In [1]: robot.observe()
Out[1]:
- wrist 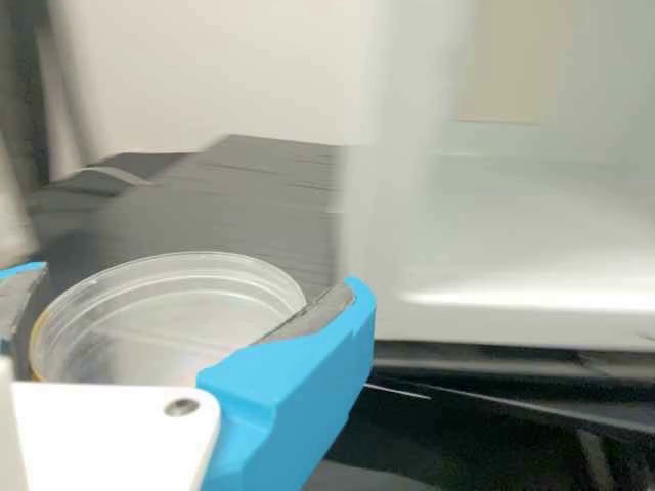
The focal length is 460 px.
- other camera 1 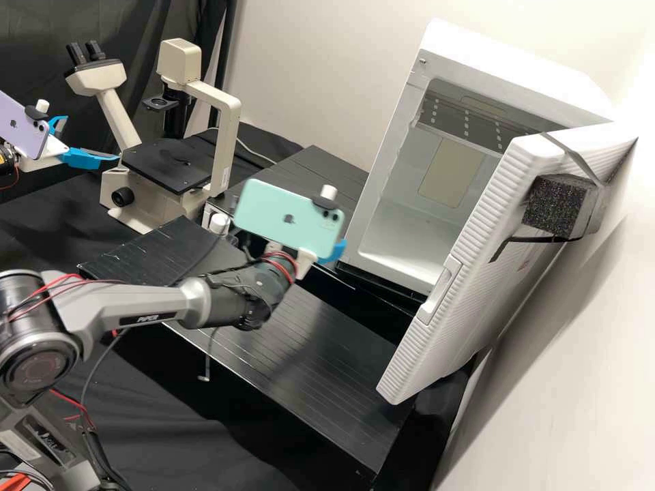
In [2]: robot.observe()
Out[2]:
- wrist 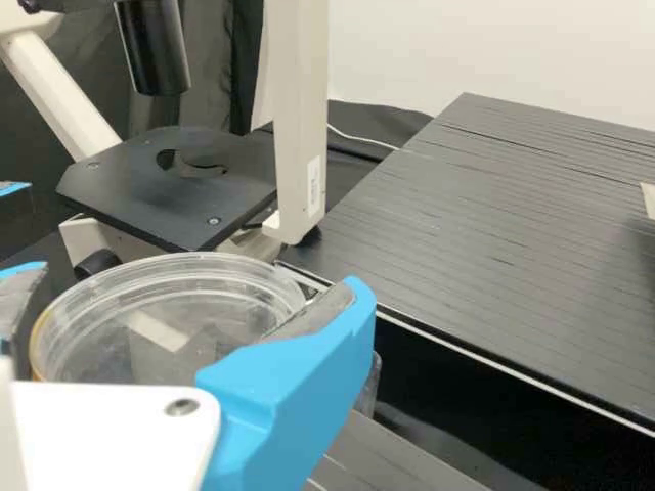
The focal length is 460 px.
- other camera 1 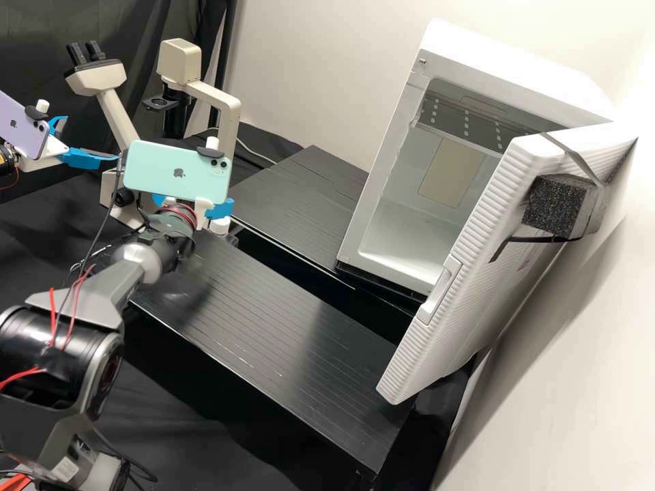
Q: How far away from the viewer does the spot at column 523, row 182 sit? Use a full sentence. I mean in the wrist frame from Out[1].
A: The spot at column 523, row 182 lies at roughly 481mm from the camera.
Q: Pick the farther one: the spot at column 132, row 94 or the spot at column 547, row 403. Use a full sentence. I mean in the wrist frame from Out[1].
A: Of the spot at column 132, row 94 and the spot at column 547, row 403, the one farther from the camera is the spot at column 132, row 94.
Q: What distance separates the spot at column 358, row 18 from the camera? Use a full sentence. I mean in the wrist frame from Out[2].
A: From where the picture was taken, the spot at column 358, row 18 is about 978mm away.
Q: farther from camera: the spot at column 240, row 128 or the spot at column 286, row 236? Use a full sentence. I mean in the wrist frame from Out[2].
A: When the spot at column 240, row 128 and the spot at column 286, row 236 are compared by camera distance, the farther is the spot at column 240, row 128.
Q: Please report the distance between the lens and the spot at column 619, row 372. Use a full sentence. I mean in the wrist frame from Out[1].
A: The distance from the camera to the spot at column 619, row 372 comes out to 322mm.
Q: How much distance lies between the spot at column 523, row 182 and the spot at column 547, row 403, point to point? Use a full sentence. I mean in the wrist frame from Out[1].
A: The spot at column 523, row 182 and the spot at column 547, row 403 are 235mm apart.
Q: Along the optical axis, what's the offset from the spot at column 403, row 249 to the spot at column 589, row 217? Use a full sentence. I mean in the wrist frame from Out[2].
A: The extra depth of the spot at column 589, row 217 over the spot at column 403, row 249 is 64mm.
